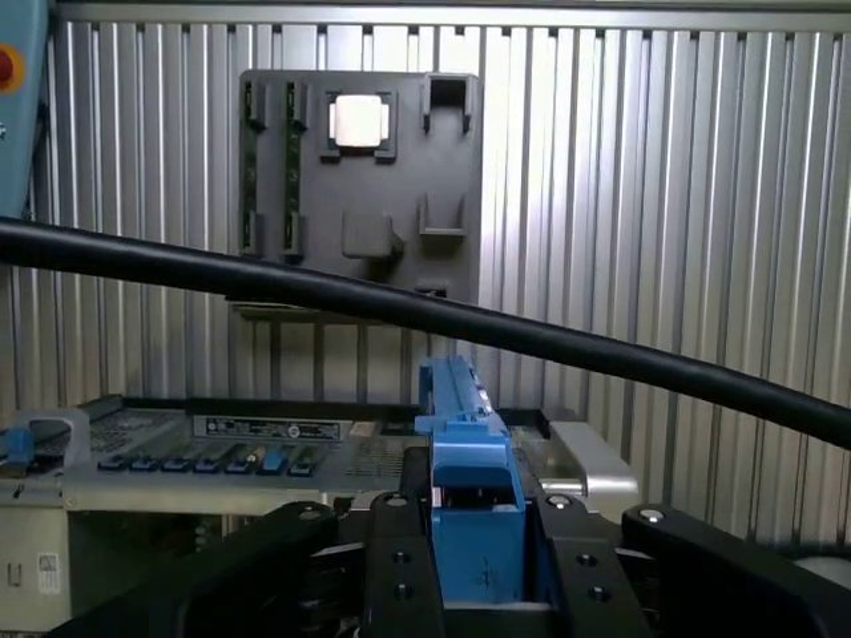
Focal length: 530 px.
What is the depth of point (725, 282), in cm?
46.0
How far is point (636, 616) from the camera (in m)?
0.073
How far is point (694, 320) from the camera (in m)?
0.460
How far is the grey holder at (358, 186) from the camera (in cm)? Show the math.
Actual size ≈ 20.3 cm
Edges: (240, 182), (479, 187)
Size in pixels = √((479 − 240)² + (187 − 182)²) = 239 px
Depth = focal length × actual size ÷ size in pixels = 530 × 20.3 ÷ 239 = 45.0 cm
